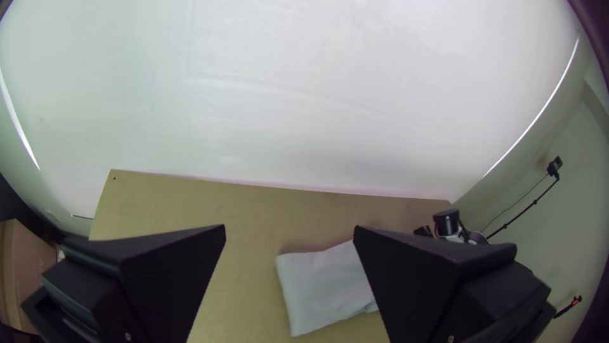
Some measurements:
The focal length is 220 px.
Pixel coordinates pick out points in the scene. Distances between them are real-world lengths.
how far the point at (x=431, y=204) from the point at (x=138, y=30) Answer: Approx. 98.3 cm.
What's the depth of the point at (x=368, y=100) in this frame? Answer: Approx. 40.5 cm.
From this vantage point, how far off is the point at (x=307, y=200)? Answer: Approx. 55.7 cm.
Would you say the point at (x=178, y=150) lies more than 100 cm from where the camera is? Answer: Nope.
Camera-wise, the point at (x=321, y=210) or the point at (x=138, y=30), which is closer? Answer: The point at (x=138, y=30).
